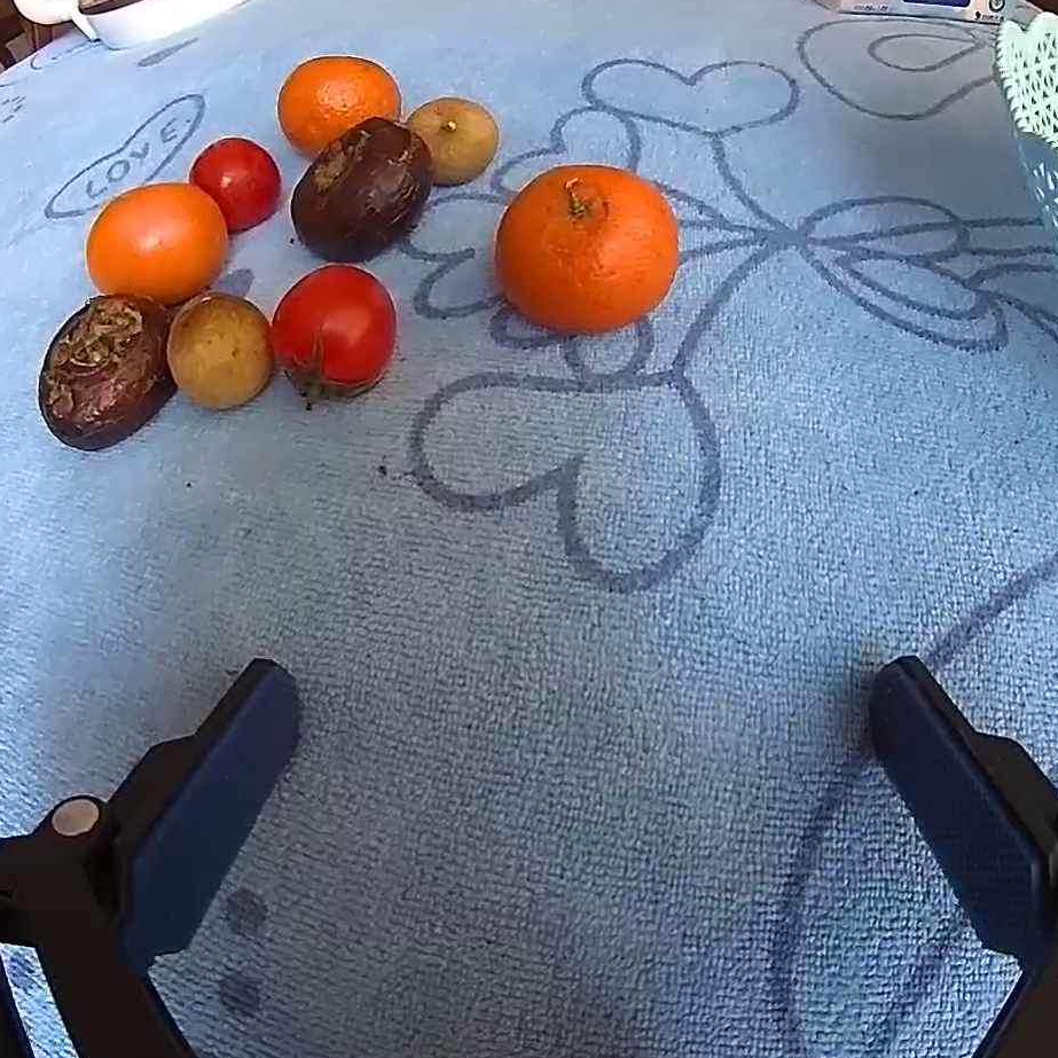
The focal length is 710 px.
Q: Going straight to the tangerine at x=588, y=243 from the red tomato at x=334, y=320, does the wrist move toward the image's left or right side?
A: right
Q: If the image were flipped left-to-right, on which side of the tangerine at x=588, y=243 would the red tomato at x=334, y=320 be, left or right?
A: right
